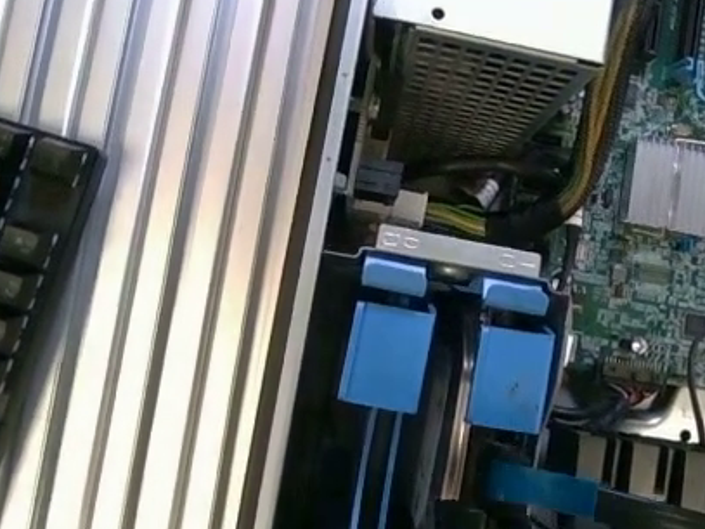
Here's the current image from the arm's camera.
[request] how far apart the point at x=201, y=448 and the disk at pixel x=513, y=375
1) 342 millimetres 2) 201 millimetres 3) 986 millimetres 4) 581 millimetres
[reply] 2)
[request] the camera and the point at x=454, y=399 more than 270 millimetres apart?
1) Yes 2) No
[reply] 2)
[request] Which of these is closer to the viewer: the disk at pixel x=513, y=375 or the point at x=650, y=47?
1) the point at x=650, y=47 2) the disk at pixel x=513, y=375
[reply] 2)
